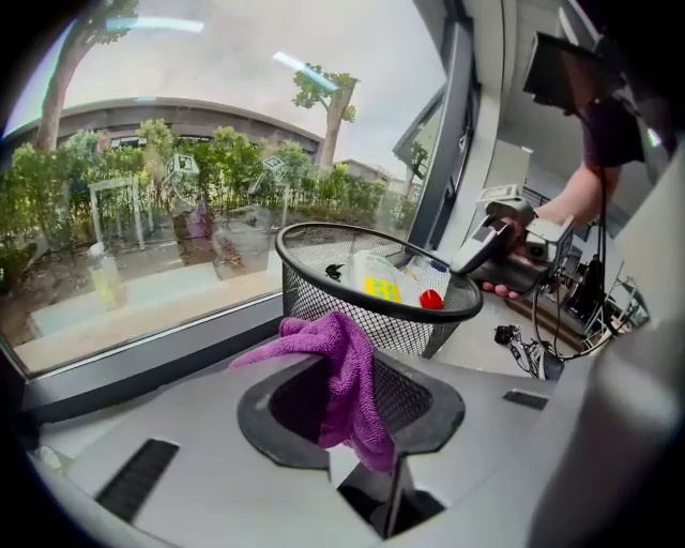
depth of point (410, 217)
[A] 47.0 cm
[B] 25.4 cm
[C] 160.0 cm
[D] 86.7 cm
D
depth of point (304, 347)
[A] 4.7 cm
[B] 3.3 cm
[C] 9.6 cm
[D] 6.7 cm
C
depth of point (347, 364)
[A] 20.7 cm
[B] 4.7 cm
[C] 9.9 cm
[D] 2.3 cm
C
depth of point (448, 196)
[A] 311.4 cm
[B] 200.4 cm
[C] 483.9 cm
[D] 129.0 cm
D
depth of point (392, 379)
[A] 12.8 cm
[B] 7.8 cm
B
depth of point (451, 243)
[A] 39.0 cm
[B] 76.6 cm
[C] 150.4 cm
C
